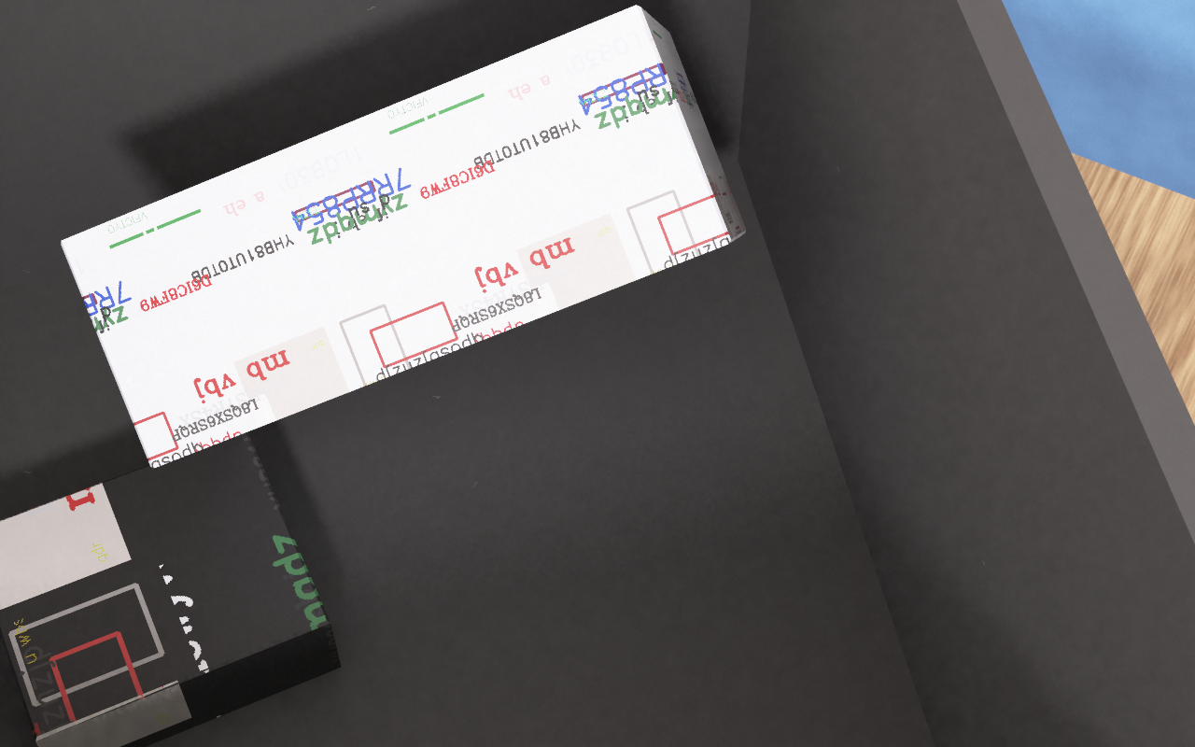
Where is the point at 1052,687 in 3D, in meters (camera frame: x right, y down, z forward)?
(0.103, 0.071, 0.470)

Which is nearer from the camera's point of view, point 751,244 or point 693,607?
point 693,607

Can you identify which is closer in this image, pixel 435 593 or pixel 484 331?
pixel 484 331

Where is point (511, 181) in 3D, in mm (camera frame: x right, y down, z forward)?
(-21, -47, 516)

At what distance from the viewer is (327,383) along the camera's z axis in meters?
0.526

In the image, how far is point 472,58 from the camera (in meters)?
0.636

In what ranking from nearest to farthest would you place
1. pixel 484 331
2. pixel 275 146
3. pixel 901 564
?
pixel 484 331, pixel 901 564, pixel 275 146

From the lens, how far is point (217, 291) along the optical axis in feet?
1.727

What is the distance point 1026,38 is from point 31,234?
568mm

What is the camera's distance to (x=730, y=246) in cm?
68.5

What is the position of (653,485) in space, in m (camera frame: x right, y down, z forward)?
(0.017, 0.034, 0.634)

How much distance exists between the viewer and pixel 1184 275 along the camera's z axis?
0.681 m

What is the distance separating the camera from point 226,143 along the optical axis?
64.3 centimetres

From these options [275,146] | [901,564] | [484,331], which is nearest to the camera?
[484,331]

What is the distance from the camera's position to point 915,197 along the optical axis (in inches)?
19.94

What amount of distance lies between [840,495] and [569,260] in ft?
0.509

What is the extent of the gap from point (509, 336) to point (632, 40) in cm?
17.4

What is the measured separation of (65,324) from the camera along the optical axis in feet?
2.190

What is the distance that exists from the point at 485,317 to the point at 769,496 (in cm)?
14.7

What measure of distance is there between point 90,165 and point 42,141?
1.8 cm

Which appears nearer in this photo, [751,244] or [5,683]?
[5,683]

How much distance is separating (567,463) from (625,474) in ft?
0.060

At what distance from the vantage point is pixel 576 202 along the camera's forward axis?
514 millimetres
